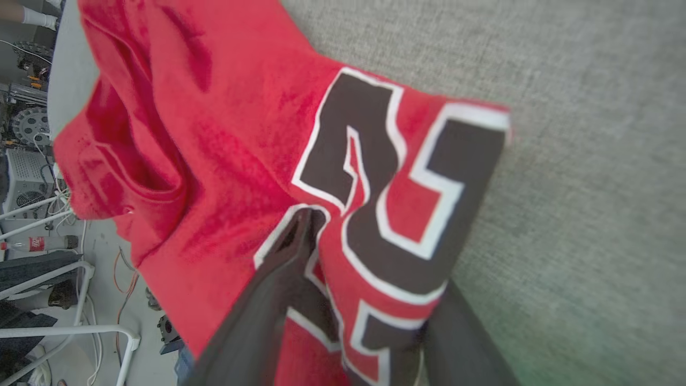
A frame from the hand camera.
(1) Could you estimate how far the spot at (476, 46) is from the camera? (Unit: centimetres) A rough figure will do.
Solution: 6cm
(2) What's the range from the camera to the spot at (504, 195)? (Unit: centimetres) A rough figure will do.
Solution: 6cm
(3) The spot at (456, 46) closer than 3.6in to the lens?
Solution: Yes
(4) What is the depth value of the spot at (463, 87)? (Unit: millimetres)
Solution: 67mm
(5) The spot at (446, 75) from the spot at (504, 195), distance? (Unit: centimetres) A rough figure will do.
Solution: 3cm
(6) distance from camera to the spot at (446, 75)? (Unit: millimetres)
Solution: 69mm
